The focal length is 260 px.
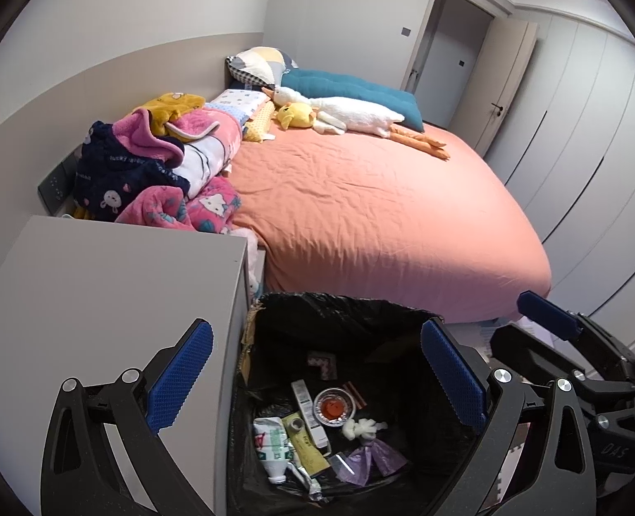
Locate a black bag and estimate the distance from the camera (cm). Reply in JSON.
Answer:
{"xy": [338, 311], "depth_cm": 40.5}

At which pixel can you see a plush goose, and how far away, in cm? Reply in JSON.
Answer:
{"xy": [350, 113], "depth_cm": 124.1}

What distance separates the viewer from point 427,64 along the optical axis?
8.989 feet

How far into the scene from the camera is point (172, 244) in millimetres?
292

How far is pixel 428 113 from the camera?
129.22 inches

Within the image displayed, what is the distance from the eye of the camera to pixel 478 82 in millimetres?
1959

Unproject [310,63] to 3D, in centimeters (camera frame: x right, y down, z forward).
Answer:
(-7.7, -196.4, 203.1)

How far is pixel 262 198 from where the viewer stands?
2.606 ft

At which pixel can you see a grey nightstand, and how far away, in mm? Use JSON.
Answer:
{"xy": [111, 282], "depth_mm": 238}

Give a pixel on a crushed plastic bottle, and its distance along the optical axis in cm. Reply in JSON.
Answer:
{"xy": [276, 447], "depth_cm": 36.4}

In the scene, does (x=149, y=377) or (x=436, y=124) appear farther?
(x=436, y=124)

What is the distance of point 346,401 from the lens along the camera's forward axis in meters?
0.45

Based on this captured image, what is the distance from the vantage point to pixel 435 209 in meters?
0.96

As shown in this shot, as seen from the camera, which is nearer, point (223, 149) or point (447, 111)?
point (223, 149)

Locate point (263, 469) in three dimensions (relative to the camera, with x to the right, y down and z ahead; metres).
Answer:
(-0.099, 0.392, 0.342)

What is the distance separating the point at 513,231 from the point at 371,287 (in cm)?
86.3

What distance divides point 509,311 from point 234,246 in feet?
4.54

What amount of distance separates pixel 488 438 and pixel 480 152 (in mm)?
2773

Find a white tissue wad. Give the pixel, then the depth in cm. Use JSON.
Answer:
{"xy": [363, 429], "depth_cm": 39.6}

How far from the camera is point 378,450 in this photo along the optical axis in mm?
389

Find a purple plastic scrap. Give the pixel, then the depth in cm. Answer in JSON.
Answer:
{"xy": [375, 456], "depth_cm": 38.1}

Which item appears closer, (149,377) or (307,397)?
(149,377)

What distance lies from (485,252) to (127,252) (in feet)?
3.62
